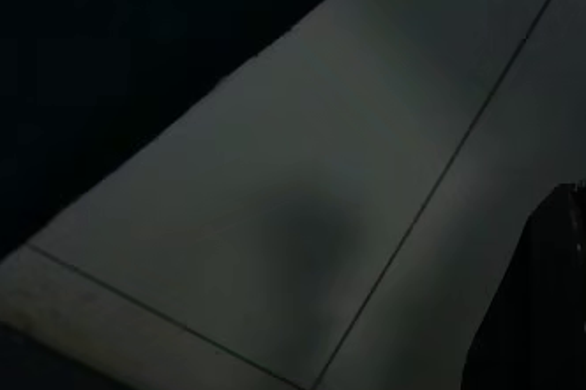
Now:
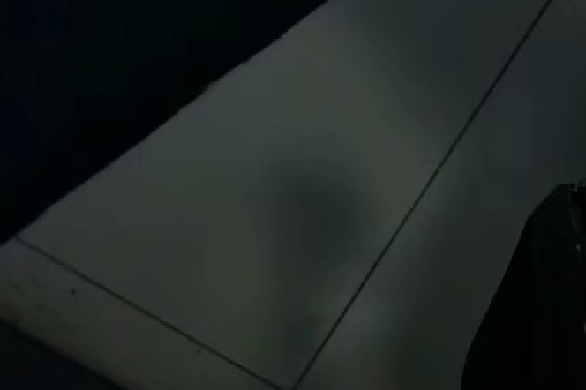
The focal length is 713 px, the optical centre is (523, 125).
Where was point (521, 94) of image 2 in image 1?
[533, 79]
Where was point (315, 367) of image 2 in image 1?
[333, 366]
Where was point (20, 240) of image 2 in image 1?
[30, 248]
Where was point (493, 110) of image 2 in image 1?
[505, 96]
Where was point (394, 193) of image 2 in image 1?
[408, 184]
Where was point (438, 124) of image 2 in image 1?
[451, 113]
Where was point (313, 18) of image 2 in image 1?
[321, 10]
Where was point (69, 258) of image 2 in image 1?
[81, 264]
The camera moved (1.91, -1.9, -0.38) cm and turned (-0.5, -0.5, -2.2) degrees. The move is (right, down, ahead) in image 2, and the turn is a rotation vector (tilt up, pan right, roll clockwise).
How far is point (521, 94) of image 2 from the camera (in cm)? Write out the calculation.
Same point in image 1: (533, 79)
Lens distortion: small
Without the rotation = (533, 79) rotated by (0.5, 0.5, 2.2) degrees = (541, 73)
Disparity in y = 73 - 94 = -21 px
Pixels from centre = 73 - 125 = -52 px
Depth = (focal length × move down - pixels from centre × move ahead) / disparity = (713 × (-1.9) - (-52) × (-0.38)) / (-21) = (-1354.7 - 19.76) / (-21) = -1374.46 / (-21) = 65.5 cm
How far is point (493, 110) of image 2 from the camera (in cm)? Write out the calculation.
Same point in image 1: (505, 96)
Lens distortion: small
Without the rotation = (505, 96) rotated by (0.5, 0.5, 2.2) degrees = (512, 89)
Disparity in y = 89 - 110 = -21 px
Pixels from centre = 89 - 125 = -36 px
Depth = (focal length × move down - pixels from centre × move ahead) / disparity = (713 × (-1.9) - (-36) × (-0.38)) / (-21) = (-1354.7 - 13.68) / (-21) = -1368.38 / (-21) = 65.2 cm
